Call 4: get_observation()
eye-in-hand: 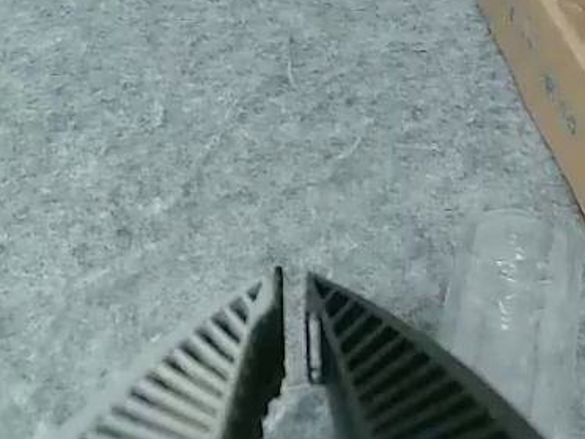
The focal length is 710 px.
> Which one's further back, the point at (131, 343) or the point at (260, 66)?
The point at (260, 66)
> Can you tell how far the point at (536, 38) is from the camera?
31.9 centimetres
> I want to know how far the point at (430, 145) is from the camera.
33.9 centimetres
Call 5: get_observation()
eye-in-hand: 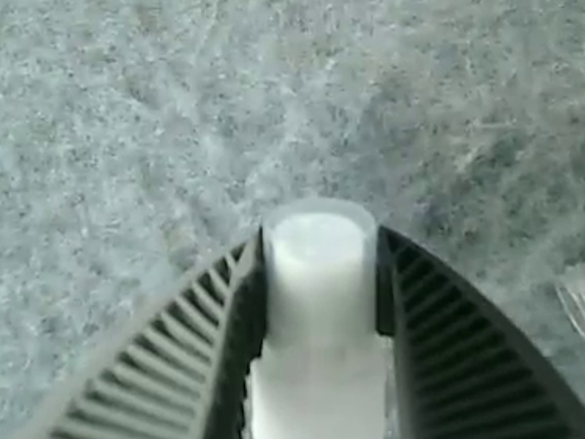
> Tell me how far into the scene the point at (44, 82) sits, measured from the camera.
20.5 centimetres
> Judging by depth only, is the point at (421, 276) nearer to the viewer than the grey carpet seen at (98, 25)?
Yes
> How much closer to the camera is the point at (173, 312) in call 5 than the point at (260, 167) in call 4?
22.8 centimetres
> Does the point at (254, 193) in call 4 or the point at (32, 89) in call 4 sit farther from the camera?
The point at (32, 89) in call 4
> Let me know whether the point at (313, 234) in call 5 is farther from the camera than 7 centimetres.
Yes
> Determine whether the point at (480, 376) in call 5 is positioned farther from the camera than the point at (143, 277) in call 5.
No
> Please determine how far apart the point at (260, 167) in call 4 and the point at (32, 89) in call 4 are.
13.7 centimetres
